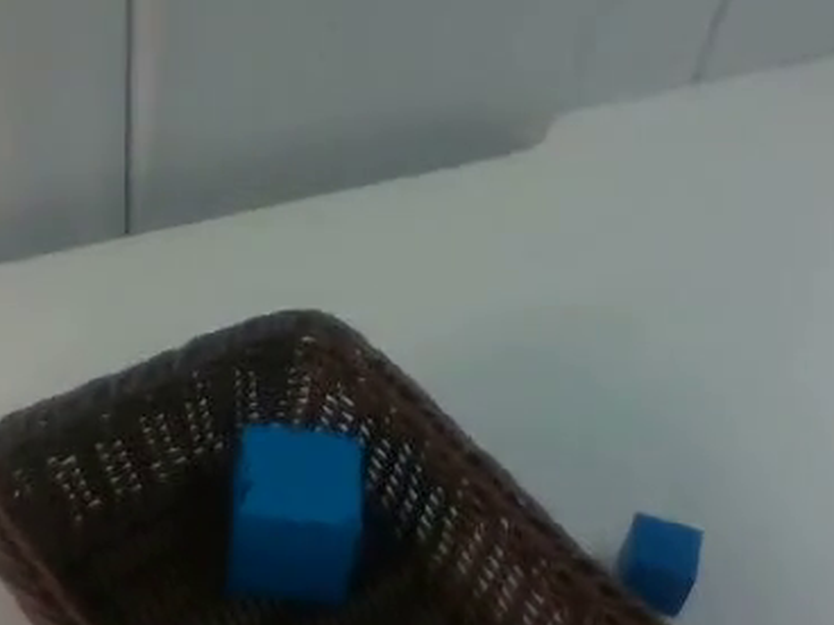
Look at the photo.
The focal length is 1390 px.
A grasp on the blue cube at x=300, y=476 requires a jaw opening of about 4.9 cm.
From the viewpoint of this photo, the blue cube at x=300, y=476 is 54.8 cm away.
